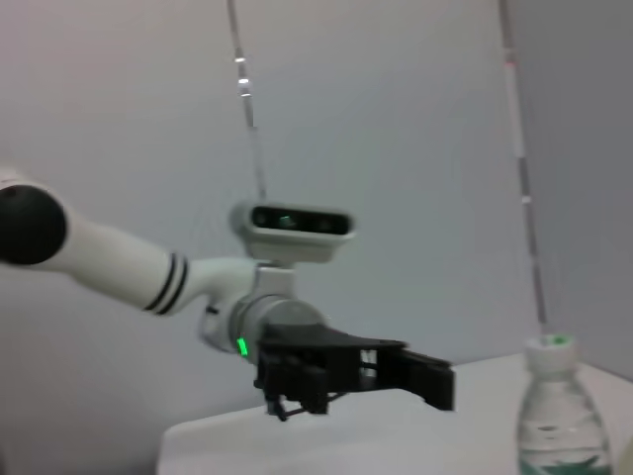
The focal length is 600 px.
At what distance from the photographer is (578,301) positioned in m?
0.867

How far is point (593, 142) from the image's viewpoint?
2.547 ft

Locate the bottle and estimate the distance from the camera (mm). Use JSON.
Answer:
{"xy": [559, 421], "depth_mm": 399}

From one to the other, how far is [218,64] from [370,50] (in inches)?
8.77

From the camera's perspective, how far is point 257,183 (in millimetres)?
869

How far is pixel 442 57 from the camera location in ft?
2.968

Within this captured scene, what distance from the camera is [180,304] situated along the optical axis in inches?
20.46

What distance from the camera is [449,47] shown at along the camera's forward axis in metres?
0.906

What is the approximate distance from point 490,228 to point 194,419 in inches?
20.79

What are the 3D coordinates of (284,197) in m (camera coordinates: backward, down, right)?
(-0.878, -0.061, -0.057)

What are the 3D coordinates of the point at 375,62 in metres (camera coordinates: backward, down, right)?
(-0.887, -0.260, 0.077)

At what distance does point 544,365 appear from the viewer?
1.293 feet

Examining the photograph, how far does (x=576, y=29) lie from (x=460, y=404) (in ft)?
1.653

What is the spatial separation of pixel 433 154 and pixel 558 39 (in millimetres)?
227

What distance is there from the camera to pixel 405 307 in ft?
3.027

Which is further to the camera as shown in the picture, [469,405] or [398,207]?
[398,207]

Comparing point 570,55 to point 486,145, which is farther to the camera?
point 486,145
